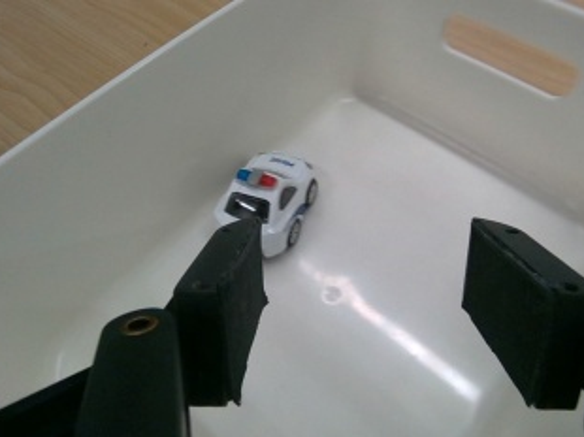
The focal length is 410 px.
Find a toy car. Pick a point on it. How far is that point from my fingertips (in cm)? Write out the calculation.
Where the fingertips would meet: at (361, 257), depth: about 11.2 cm
Toy car: at (270, 202), depth: about 20.4 cm
Ahead = object depth - fingertip depth = 20.4 - 11.2 = 9.2 cm
Right of the fingertips: about -3.8 cm
Down from the fingertips: about -2.0 cm
Total distance = sqrt(ahead^2 + right^2 + down^2) = sqrt(9.2^2 + (-3.8)^2 + (-2.0)^2) = 10.2 cm
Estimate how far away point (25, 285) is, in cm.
17.7
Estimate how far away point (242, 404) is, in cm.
18.9
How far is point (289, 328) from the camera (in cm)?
20.6
